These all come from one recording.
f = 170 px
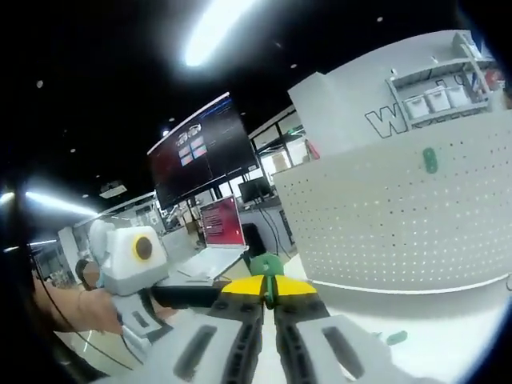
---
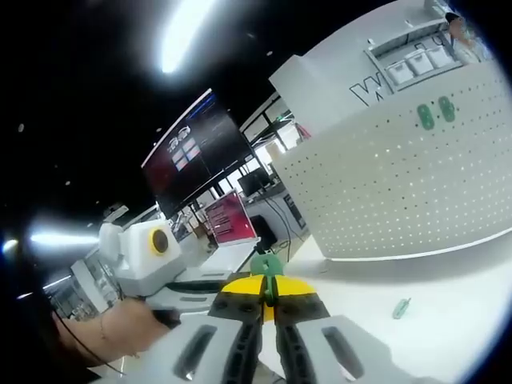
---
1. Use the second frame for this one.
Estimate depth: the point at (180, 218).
about 432.2 cm
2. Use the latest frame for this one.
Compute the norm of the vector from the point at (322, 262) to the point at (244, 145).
about 49.9 cm
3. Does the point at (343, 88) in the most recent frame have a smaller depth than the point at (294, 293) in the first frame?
no
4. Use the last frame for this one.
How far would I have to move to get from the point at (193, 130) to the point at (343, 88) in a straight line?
about 249.0 cm
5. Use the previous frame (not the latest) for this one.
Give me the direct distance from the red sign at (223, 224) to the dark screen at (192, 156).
about 35.5 cm
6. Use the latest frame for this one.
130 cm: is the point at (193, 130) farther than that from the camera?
no
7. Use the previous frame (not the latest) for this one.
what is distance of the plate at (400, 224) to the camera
about 25.6 cm
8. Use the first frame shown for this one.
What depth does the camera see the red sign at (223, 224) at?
about 80.3 cm
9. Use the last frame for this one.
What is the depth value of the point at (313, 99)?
about 235.8 cm
